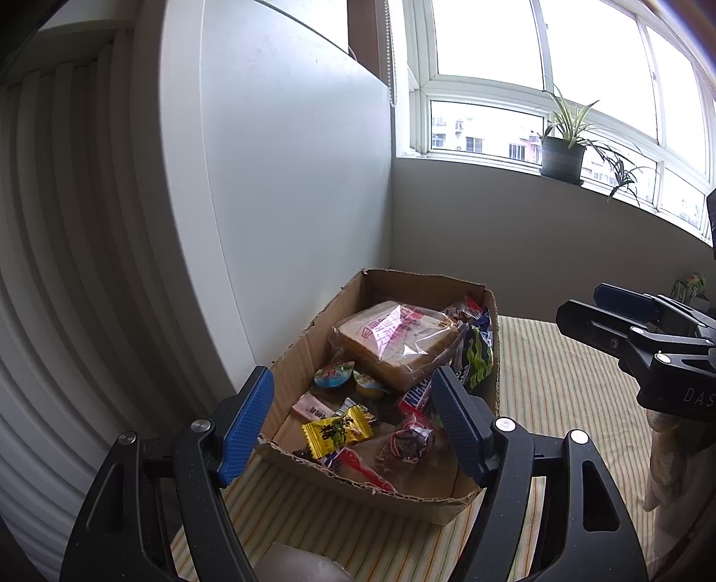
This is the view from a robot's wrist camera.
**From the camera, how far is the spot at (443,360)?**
239 millimetres.

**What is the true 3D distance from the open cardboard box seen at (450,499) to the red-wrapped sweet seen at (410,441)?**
59 millimetres.

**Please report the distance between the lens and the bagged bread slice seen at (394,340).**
247 millimetres.

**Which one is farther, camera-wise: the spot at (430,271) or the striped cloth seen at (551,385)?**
The spot at (430,271).

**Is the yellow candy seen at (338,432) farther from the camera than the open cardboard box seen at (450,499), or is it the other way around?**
The yellow candy.

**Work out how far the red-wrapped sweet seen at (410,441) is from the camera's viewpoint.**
166 millimetres.

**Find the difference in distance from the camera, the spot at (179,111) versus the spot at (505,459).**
55 millimetres.

